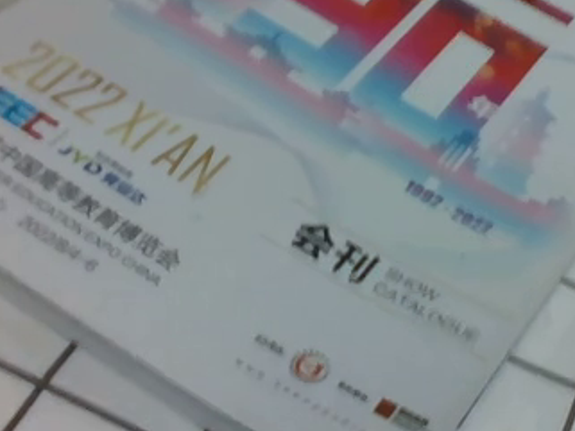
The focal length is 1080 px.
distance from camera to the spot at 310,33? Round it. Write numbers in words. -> Sixteen inches.
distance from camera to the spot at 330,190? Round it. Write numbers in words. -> Fifteen inches.
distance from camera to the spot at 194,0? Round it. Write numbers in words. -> Seventeen inches.
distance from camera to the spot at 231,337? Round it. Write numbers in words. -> Thirteen inches.
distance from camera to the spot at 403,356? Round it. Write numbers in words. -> Thirteen inches.
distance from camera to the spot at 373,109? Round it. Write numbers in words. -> Sixteen inches.
